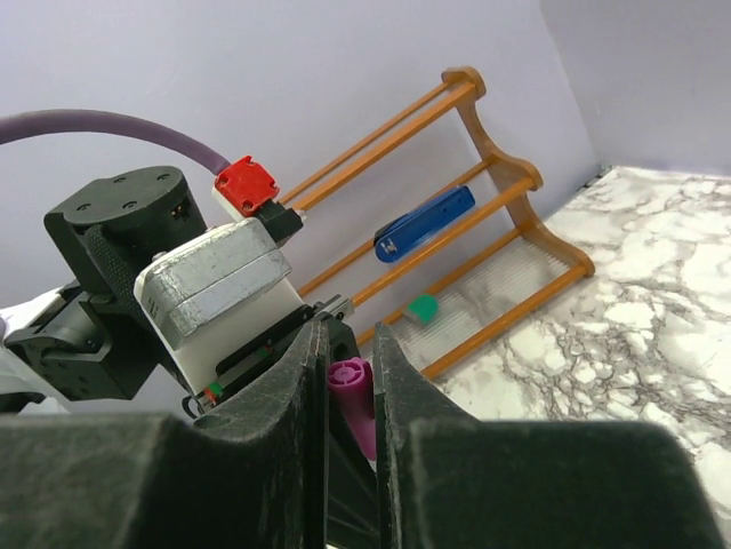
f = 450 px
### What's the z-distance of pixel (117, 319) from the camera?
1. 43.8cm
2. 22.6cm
2.

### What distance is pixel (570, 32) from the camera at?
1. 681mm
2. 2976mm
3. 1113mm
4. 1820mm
1.

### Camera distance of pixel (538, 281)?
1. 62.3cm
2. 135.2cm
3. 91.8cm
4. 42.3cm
1.

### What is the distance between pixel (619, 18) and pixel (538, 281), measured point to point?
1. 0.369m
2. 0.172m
1.

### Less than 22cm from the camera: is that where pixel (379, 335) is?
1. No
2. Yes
2.

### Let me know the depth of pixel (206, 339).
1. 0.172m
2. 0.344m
1.

